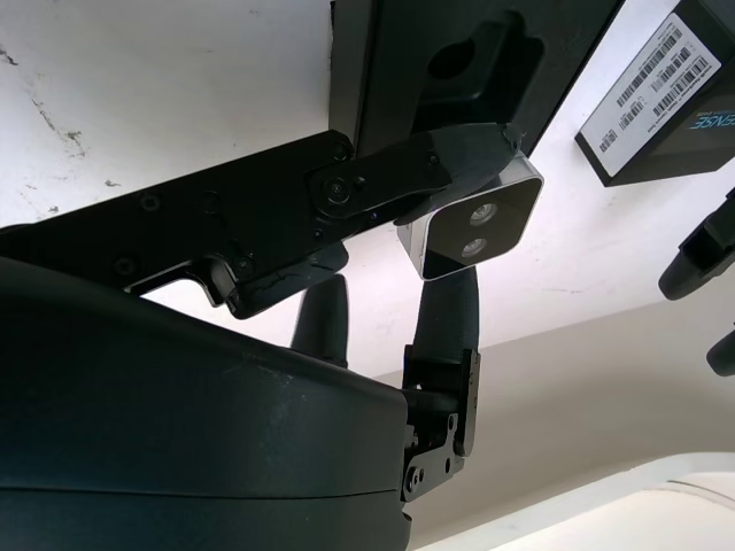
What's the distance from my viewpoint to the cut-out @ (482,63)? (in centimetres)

17.7 centimetres

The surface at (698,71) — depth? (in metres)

0.199 metres

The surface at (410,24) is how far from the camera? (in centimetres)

12.9 centimetres

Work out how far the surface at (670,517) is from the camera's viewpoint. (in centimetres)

94.3 centimetres

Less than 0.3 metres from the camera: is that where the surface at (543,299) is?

No

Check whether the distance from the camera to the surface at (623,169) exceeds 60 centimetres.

No

